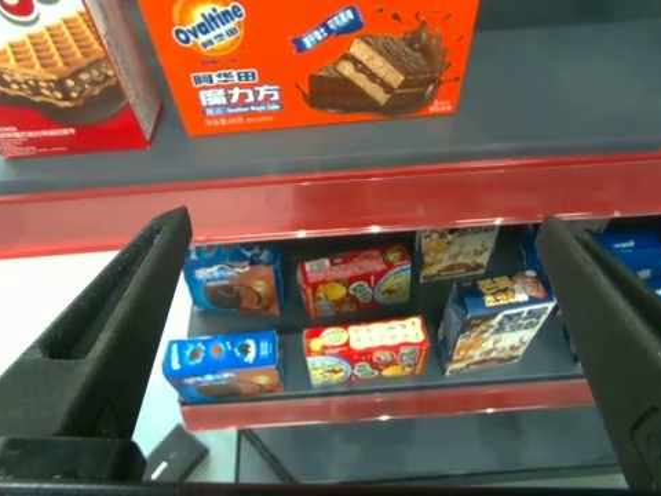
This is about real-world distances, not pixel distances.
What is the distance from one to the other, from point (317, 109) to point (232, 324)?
41.5 centimetres

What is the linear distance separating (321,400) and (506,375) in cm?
22.9

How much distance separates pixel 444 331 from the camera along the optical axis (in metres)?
0.536

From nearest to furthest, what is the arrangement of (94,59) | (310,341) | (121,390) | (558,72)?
(121,390) → (94,59) → (558,72) → (310,341)

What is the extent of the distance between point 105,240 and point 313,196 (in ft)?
0.405

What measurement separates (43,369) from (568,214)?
0.275m

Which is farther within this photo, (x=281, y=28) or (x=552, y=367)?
(x=552, y=367)

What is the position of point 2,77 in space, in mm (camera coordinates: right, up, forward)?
(-161, 83, 218)

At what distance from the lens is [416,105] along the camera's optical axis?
0.851ft

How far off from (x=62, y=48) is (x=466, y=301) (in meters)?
0.395

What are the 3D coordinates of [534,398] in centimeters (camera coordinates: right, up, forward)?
(25.9, -19.2, 56.8)

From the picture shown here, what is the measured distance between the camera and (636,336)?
0.085m

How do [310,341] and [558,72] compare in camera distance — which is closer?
[558,72]

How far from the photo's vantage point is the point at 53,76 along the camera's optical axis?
0.219 m

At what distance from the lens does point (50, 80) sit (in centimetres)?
22.1

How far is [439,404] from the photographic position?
0.565 meters

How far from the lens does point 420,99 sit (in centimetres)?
25.6

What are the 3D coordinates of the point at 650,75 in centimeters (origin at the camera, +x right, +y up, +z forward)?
(20.6, 11.1, 28.9)

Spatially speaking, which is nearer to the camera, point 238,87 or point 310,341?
point 238,87

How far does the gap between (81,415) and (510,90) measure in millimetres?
286

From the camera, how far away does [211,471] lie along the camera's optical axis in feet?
3.183

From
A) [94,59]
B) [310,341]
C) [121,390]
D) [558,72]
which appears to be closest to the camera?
[121,390]

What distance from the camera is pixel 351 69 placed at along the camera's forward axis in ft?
0.781
